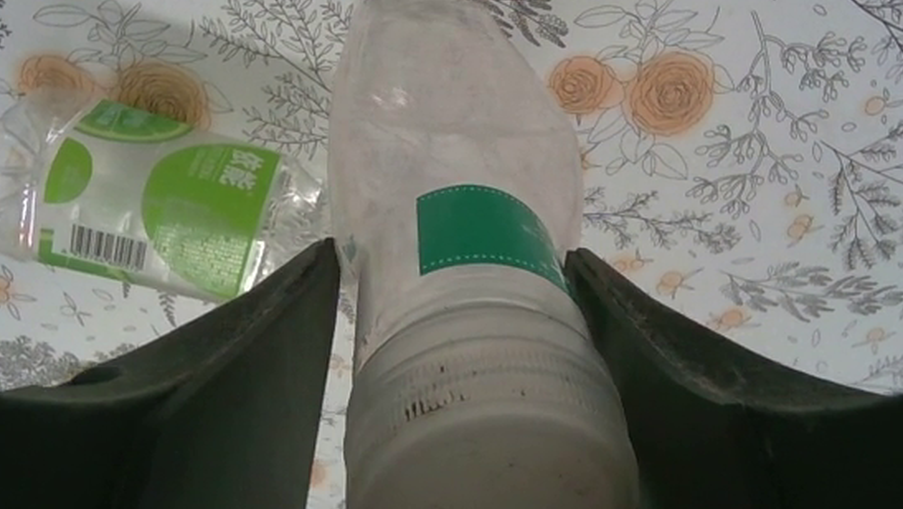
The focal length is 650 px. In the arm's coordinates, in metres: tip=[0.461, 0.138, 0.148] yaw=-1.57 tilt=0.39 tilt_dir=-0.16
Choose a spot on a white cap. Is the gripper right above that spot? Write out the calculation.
White cap: at (489, 453)
Going straight down, the gripper lands at: (449, 254)
Gap right in the picture ≈ 0.002 m
Gap up in the picture ≈ 0.014 m, ignoring height (the point only appears below the landing spot because of the viewpoint)
Picture right, in the arm's axes = (cos(yaw), sin(yaw)) = (cos(-1.57), sin(-1.57)) = (0.001, -1.000)
Picture up, in the arm's axes = (-sin(yaw), cos(yaw)) = (1.000, 0.001)
Move = gap right × picture right + gap up × picture up = 0.002 × (0.001, -1.000) + 0.014 × (1.000, 0.001) = (0.014, -0.002) m
Target = tip + move = (0.461, 0.138) + (0.014, -0.002) = (0.475, 0.136) m
Distance to move = √(0.014² + (-0.002)²) = 0.014 m
Lined up (within 0.02 m)? 0.014 < 0.02, so yes
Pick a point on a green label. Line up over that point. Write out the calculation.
Green label: at (471, 223)
Going straight down, the gripper lands at: (449, 254)
Gap right in the picture ≈ 0.003 m
Gap up in the picture ≈ 0.020 m
Picture right, in the arm's axes = (cos(yaw), sin(yaw)) = (cos(-1.57), sin(-1.57)) = (0.001, -1.000)
Picture up, in the arm's axes = (-sin(yaw), cos(yaw)) = (1.000, 0.001)
Move = gap right × picture right + gap up × picture up = 0.003 × (0.001, -1.000) + 0.020 × (1.000, 0.001) = (0.020, -0.003) m
Target = tip + move = (0.461, 0.138) + (0.020, -0.003) = (0.481, 0.135) m
Distance to move = √(0.020² + (-0.003)²) = 0.02022 m
Lined up to begin with (within 0.02 m)? 0.02022 ≥ 0.02, so no
